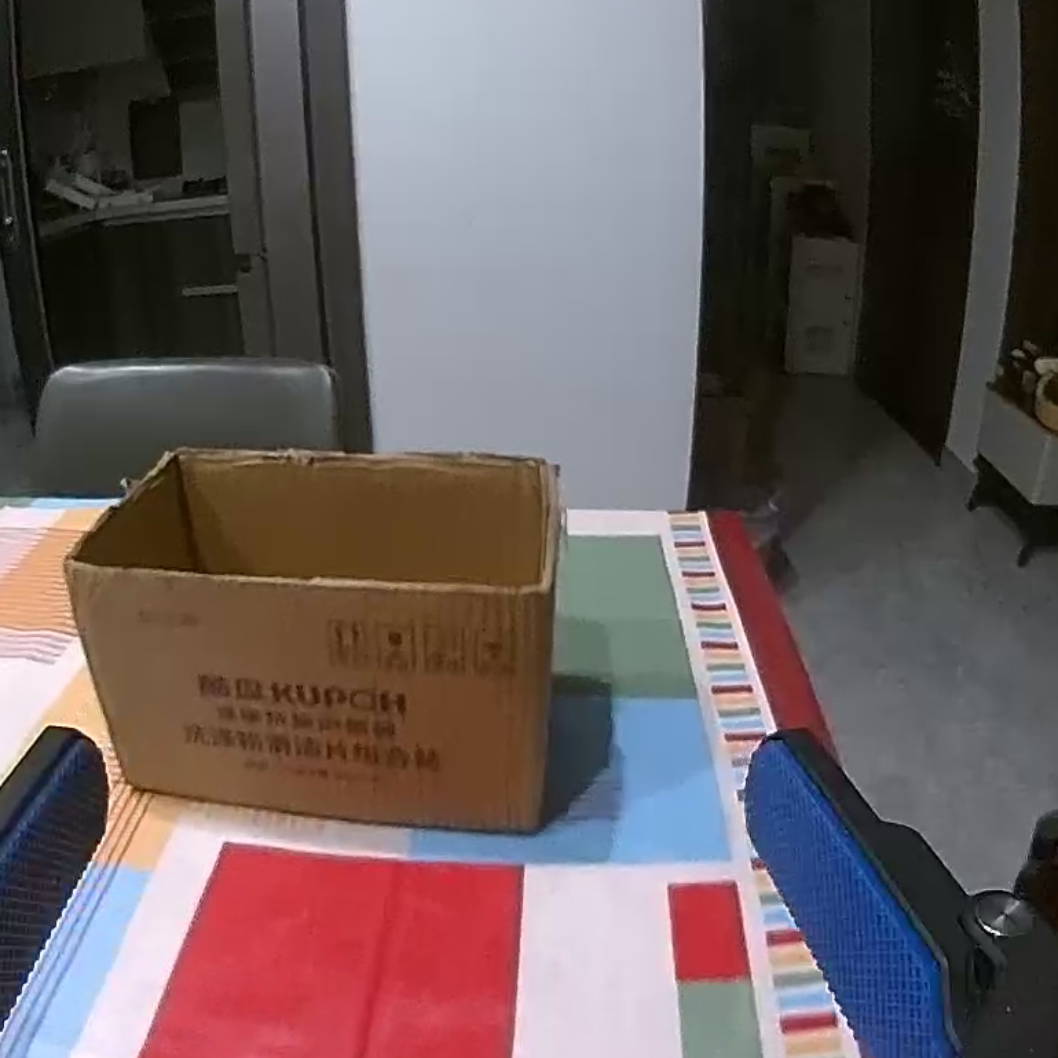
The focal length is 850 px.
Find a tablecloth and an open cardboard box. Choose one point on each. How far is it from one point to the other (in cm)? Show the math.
Tablecloth: at (306, 1028), depth: about 31.0 cm
Open cardboard box: at (326, 643), depth: about 37.0 cm
Gap across the image: about 16.4 cm
Depth gap = 37.0 - 31.0 = 6.0 cm
Distance = sqrt(gap across the image^2 + depth gap^2) = sqrt(16.4^2 + 6.0^2) = 17.5 cm
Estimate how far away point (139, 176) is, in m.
3.71
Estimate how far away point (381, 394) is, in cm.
154.7
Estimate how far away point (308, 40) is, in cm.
128.9
